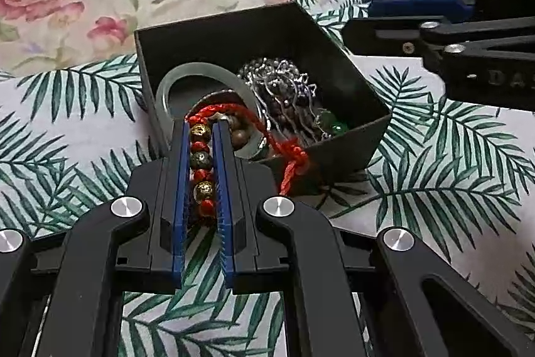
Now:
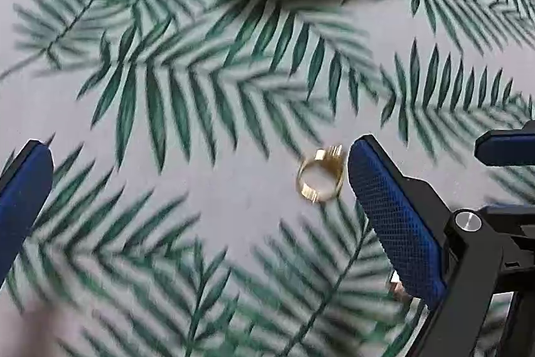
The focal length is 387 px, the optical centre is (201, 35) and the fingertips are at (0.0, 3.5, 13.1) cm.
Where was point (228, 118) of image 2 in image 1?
out of view
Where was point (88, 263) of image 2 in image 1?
out of view
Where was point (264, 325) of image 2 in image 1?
out of view
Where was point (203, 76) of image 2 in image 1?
[143, 328]
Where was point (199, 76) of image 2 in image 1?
[139, 327]
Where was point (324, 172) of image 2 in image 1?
out of view
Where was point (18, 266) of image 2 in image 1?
out of view
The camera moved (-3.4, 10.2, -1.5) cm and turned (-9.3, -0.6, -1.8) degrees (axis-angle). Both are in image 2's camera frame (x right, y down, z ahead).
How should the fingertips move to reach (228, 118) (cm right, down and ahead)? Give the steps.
Match in image 1: out of view, so can't triangulate
Depth ~ 17.7 cm
Right of the camera = (x - centre x) * depth / focal length = (228 - 201) * 17.7 / 387 = 1.2 cm
Down from the camera = (y - centre y) * depth / focal length = (118 - 35) * 17.7 / 387 = 3.8 cm
Offset = (right, down, depth) - fingertips = (1.2, 3.8, 17.7) - (0.0, 3.5, 13.1) = (1.2, 0.3, 4.6) cm
Between the fingers? no
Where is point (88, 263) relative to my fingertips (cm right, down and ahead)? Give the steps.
Match in image 1: out of view, so can't triangulate
Depth ~ 12.8 cm
Right of the camera ~ -4.5 cm
Down from the camera ~ 8.9 cm
Offset = (right, down, depth) - fingertips = (-4.5, 8.9, 12.8) - (0.0, 3.5, 13.1) = (-4.5, 5.4, -0.3) cm
Between the fingers? no
